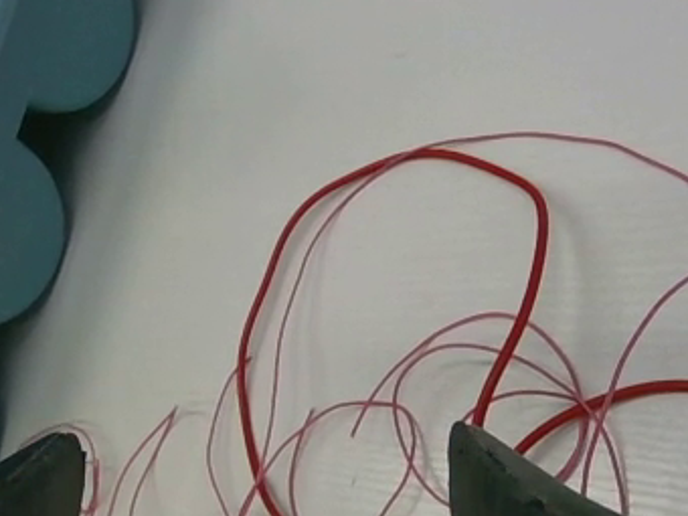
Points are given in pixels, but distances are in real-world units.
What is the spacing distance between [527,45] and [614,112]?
45 millimetres

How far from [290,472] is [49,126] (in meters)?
0.299

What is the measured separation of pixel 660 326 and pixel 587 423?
33mm

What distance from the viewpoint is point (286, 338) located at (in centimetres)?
30.8

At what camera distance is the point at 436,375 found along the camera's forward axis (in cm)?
26.1

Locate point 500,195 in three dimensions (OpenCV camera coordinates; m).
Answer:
(0.051, -0.020, 0.270)

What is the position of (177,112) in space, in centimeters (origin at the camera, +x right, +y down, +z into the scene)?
(-8.4, -7.2, 40.5)

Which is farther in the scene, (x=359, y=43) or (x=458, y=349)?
(x=359, y=43)

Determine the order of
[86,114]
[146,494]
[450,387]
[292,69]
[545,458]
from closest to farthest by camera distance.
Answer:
[545,458], [450,387], [146,494], [292,69], [86,114]

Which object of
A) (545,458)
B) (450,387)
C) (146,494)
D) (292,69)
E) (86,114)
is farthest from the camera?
(86,114)

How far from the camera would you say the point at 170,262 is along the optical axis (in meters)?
0.368

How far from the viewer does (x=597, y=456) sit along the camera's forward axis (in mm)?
220

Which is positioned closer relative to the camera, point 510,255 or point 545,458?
point 545,458

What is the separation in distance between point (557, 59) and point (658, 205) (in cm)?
6.6

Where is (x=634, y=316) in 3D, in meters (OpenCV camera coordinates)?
(0.081, 0.017, 0.229)

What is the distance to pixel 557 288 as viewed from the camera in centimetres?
24.6

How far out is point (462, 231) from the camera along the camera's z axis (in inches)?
10.79

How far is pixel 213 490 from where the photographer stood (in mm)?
304

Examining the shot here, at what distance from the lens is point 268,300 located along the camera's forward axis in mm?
321

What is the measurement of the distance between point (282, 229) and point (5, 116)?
0.151m

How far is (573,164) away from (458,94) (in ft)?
0.188

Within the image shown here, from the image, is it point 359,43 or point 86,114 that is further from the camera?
point 86,114

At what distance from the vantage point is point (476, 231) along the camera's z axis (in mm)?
271
